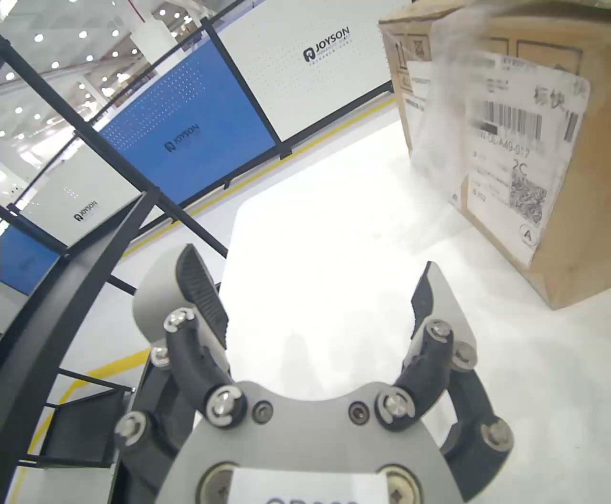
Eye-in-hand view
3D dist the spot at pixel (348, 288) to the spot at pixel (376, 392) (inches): 6.8
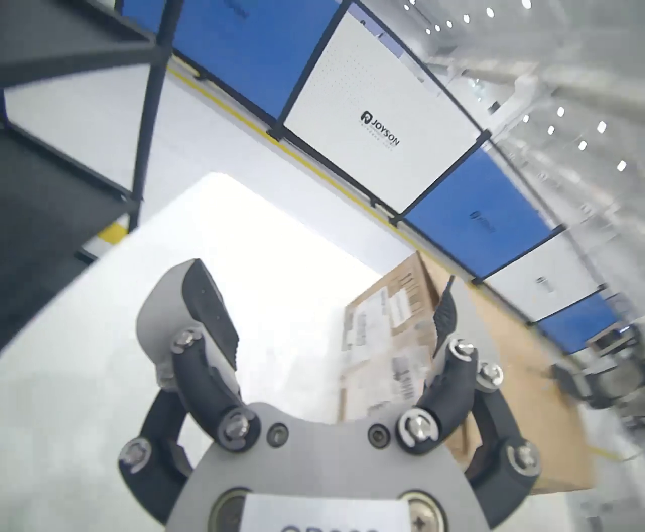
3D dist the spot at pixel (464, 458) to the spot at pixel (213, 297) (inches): 8.5
